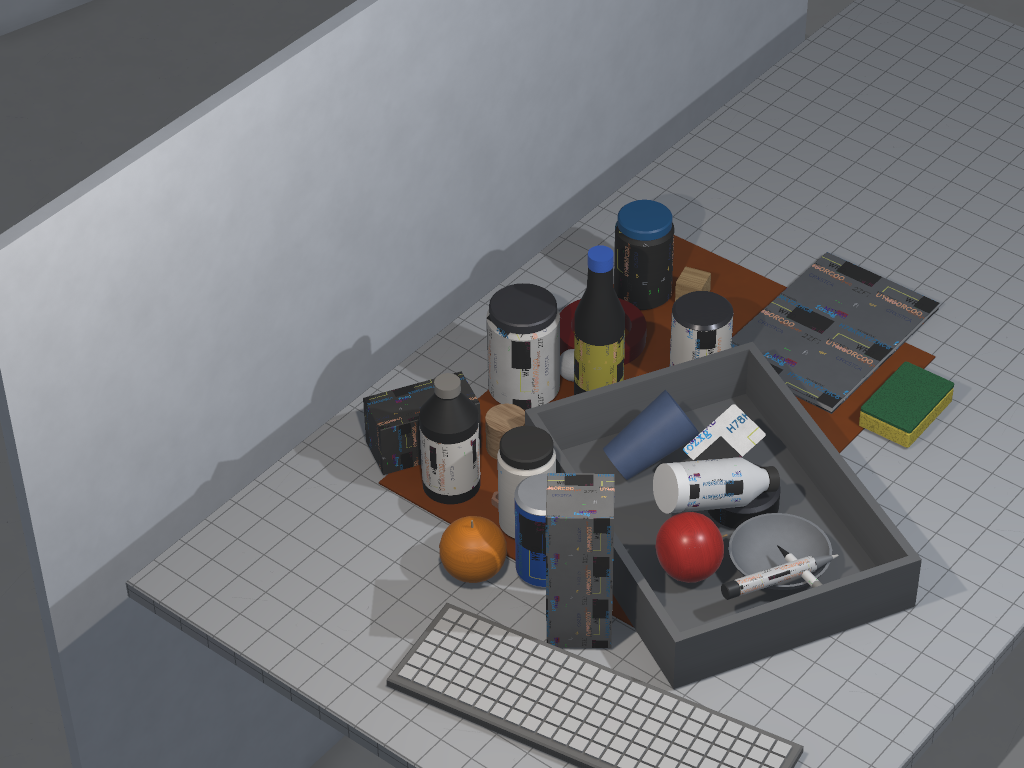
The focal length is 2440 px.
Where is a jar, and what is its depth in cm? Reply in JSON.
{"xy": [523, 345], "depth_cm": 289.8}
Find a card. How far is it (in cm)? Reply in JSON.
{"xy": [725, 437], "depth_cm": 284.3}
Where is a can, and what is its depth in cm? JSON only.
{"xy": [700, 326], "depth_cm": 291.7}
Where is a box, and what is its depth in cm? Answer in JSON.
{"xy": [579, 559], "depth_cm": 259.0}
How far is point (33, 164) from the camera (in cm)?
471.5
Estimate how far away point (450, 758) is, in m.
2.573
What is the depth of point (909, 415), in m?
2.912
